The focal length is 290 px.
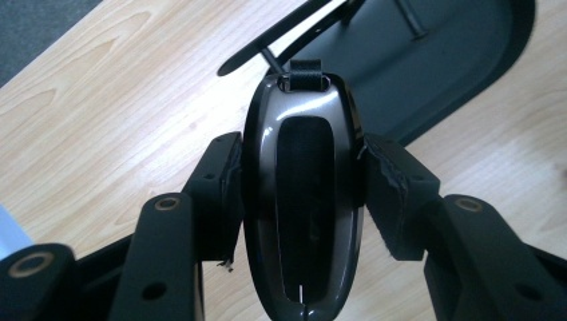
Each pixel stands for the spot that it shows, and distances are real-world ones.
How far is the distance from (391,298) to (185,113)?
336 millimetres

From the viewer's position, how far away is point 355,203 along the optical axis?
0.352 ft

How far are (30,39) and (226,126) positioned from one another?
984 millimetres

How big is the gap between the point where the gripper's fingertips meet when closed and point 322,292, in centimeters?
5.0

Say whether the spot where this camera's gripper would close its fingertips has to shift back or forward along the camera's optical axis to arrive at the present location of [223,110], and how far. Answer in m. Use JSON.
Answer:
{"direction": "forward", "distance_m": 0.218}

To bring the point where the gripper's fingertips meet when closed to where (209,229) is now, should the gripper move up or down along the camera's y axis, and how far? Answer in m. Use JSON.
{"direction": "down", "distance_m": 0.017}

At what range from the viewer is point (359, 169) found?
106 millimetres

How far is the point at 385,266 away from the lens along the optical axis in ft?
1.156

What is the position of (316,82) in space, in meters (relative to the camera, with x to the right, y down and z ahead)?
(0.011, -0.027, 0.101)

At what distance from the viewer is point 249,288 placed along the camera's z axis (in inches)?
14.28

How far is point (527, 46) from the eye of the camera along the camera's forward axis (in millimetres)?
310

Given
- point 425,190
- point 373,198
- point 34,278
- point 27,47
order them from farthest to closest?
1. point 27,47
2. point 373,198
3. point 425,190
4. point 34,278

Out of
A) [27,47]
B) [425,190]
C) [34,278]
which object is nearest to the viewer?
[34,278]

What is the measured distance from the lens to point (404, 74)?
1.042 feet

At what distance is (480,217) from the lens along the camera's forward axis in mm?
70

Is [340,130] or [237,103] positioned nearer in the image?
[340,130]

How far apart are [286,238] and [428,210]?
0.050 metres

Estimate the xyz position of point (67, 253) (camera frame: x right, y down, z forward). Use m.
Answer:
(-0.045, 0.020, 0.061)

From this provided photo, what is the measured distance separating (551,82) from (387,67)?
17.9 cm

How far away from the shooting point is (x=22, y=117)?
1.111 ft

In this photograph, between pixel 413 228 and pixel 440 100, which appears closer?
pixel 413 228

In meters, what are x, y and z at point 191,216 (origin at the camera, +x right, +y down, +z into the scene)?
(-0.023, 0.014, 0.071)

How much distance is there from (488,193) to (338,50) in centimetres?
23.9

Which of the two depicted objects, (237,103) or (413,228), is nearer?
(413,228)

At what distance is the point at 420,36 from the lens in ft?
1.020

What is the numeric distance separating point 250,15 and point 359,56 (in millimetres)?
126

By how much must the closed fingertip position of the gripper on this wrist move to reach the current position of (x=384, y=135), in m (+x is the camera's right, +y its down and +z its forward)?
(0.104, -0.030, 0.217)
